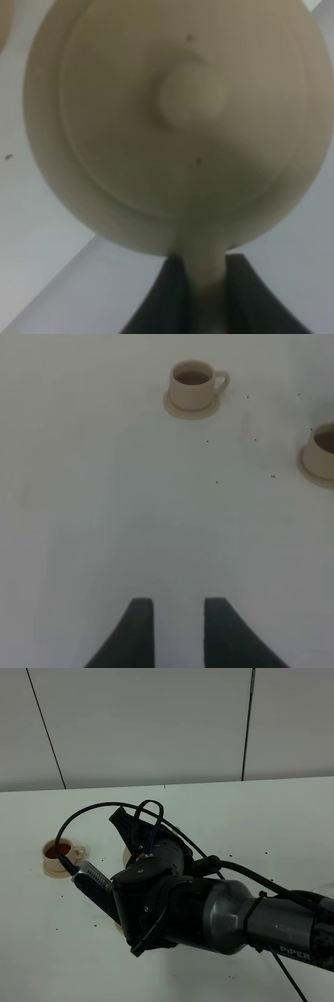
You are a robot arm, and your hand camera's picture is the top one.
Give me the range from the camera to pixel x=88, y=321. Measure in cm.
Its depth is about 57.7 cm.
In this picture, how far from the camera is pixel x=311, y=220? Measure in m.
The camera is 0.507 m from pixel x=311, y=220.
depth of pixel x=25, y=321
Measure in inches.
23.7 in.
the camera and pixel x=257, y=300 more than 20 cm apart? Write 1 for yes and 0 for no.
0
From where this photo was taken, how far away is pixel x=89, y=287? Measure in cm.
About 58.0 cm from the camera.
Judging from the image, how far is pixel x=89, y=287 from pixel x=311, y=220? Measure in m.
About 0.304 m.
